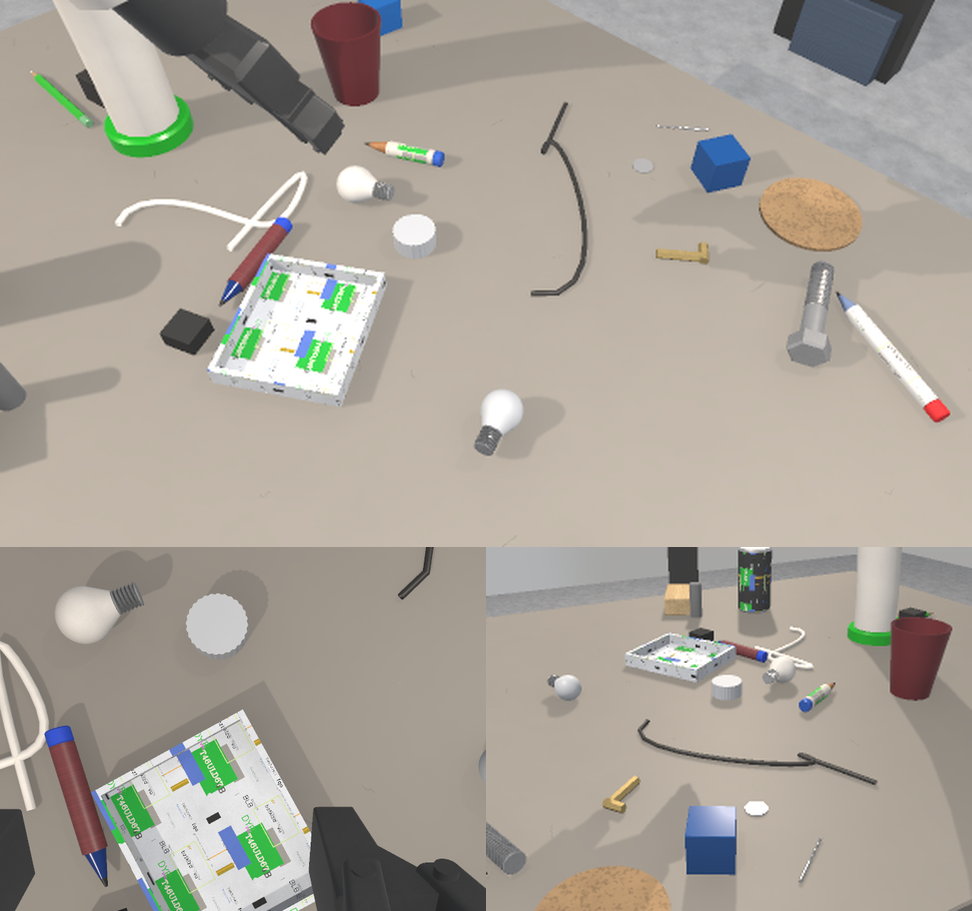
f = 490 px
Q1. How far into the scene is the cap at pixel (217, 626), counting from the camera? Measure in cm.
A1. 32.1

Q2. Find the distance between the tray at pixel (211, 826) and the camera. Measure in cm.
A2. 33.2

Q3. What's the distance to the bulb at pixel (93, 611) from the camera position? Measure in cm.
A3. 30.8

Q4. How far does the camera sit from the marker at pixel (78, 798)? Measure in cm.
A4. 32.1

